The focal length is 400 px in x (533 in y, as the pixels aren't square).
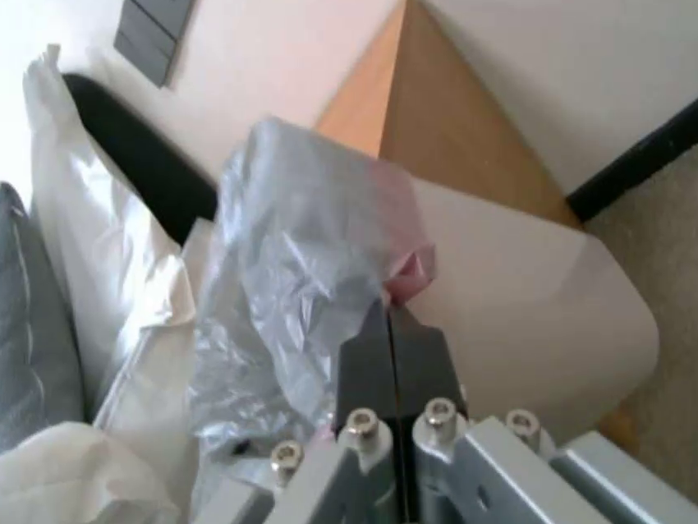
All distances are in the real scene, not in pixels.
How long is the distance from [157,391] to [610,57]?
757mm

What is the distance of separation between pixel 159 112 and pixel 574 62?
70.9 centimetres

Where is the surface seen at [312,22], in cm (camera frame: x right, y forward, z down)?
(-5.5, 60.9, -27.4)

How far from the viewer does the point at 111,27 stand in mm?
681

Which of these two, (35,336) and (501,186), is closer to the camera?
(501,186)

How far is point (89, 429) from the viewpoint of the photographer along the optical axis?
492mm

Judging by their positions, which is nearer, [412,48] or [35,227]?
[412,48]

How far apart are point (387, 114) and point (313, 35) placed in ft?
1.020

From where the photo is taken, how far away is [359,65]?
60.1cm

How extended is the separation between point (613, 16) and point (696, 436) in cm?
42.0

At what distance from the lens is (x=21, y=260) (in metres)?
0.626

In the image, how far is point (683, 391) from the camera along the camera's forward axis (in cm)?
49.2

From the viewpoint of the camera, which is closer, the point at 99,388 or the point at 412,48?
the point at 412,48

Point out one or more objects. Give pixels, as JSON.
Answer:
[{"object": "trash can", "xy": [528, 310]}]

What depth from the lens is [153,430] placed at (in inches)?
22.50

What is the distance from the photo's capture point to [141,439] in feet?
1.834

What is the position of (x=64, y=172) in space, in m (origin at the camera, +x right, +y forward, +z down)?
(-0.487, 0.698, -0.116)

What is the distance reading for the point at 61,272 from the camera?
2.241 ft
